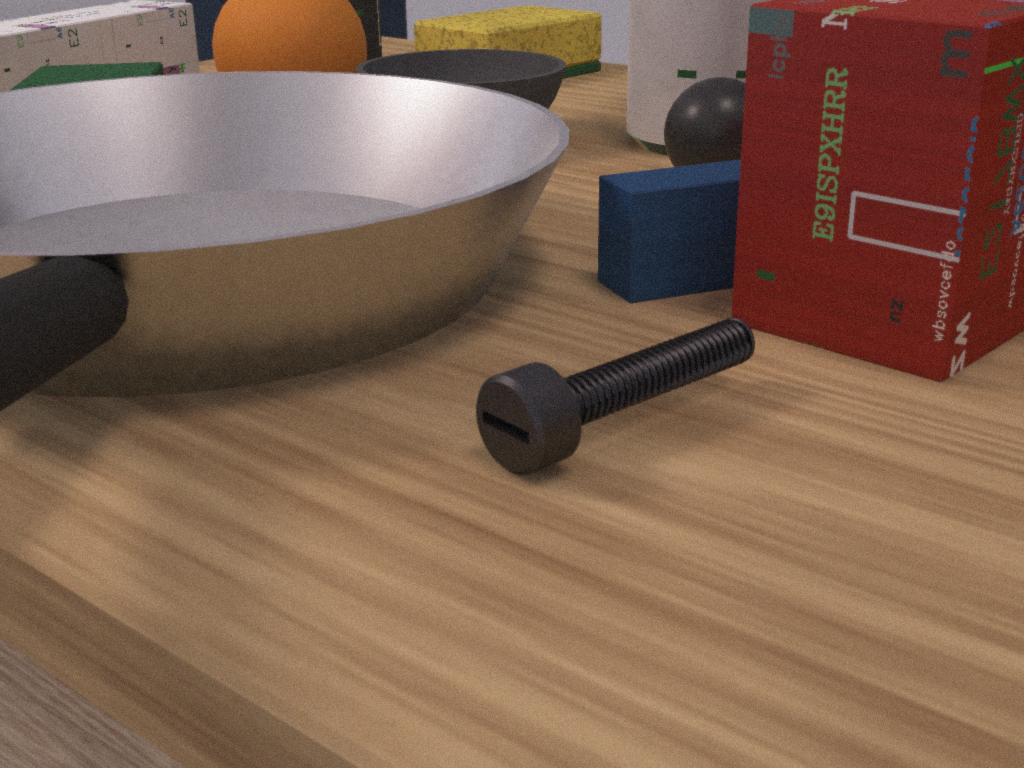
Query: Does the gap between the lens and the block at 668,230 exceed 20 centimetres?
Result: Yes.
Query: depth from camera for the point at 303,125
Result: 49.0 centimetres.
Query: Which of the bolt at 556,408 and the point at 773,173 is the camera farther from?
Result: The point at 773,173.
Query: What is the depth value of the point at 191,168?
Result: 48.8 centimetres.
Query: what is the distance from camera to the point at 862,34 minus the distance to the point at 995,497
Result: 4.1 centimetres.
